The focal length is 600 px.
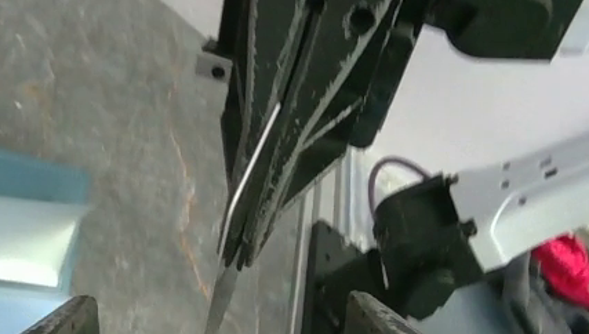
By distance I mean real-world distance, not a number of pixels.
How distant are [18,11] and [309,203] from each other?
0.33 meters

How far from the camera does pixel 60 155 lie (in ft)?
1.35

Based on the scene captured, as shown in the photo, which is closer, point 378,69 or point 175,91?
point 378,69

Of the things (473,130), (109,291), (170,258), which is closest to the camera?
(109,291)

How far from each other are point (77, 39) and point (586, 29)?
38.2 centimetres

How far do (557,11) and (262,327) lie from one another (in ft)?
0.96

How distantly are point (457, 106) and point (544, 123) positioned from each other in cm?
10.7

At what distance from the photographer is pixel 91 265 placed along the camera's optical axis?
37.4cm

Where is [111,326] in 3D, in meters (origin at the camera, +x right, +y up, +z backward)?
(-0.116, -0.100, -0.357)

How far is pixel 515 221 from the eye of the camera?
43.2cm

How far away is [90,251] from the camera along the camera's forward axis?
38.0cm

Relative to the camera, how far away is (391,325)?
0.12 meters

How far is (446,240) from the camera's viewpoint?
437 mm

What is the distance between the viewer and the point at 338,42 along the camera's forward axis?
188mm

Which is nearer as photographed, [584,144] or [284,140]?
[284,140]

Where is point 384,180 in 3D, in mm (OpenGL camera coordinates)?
(113, -19, -793)

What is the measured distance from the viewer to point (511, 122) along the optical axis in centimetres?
76.5

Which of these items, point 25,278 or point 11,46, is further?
point 11,46

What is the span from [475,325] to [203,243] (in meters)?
0.42

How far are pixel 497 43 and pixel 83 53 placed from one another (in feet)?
1.13

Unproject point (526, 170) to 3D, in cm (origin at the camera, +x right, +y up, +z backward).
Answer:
(16.3, -0.4, -44.7)

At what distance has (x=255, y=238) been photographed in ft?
0.60

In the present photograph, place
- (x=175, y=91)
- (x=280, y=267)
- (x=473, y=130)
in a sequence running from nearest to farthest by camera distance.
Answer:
1. (x=280, y=267)
2. (x=175, y=91)
3. (x=473, y=130)
